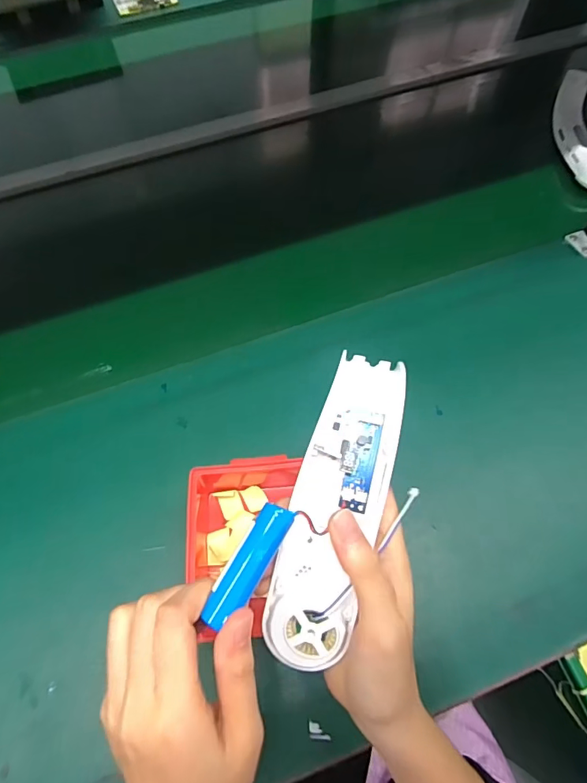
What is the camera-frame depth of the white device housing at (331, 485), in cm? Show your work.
Opposite edges: (372, 364), (296, 670)
Actual span across the line of sight ≈ 19.2 cm
Span in pixels = √((372 − 296)² + (670 − 364)²) = 315 px
Focal length ≈ 440 px
Distance = focal length × actual span ÷ span in pixels = 440 × 19.2 ÷ 315 = 26.8 cm
